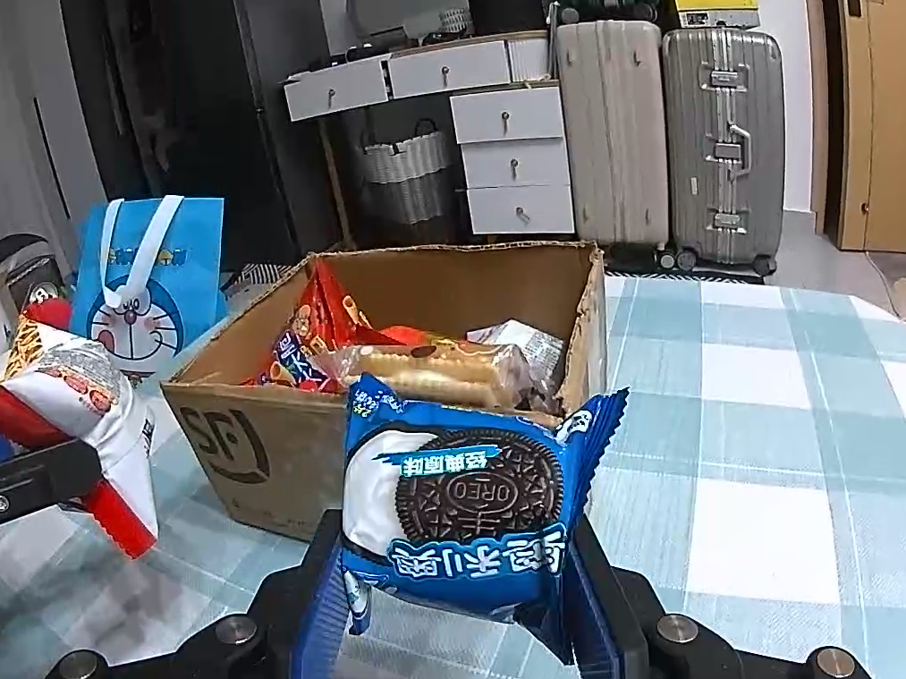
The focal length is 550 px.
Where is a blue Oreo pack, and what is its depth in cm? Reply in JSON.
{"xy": [461, 505], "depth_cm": 10.2}
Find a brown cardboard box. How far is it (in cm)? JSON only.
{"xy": [266, 444], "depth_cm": 23.5}
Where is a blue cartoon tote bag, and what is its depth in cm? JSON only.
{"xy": [148, 283], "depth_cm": 56.5}
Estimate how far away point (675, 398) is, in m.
0.34
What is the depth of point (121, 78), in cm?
195.3
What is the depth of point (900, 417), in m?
0.28
